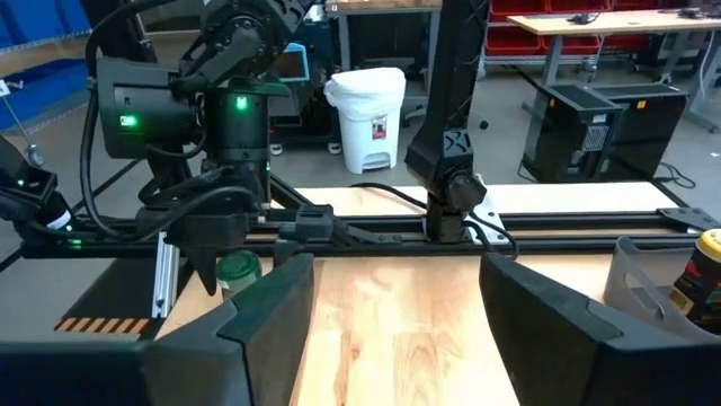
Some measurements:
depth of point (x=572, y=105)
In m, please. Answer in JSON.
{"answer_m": 1.91}

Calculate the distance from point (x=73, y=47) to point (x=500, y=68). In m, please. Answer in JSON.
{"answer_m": 4.65}

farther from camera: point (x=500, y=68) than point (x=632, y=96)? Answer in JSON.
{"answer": true}

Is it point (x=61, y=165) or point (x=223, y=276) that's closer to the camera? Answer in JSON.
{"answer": "point (x=223, y=276)"}

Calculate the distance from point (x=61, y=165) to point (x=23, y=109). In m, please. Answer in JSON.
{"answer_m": 1.02}

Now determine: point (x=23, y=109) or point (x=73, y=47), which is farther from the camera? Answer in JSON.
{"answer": "point (x=73, y=47)"}

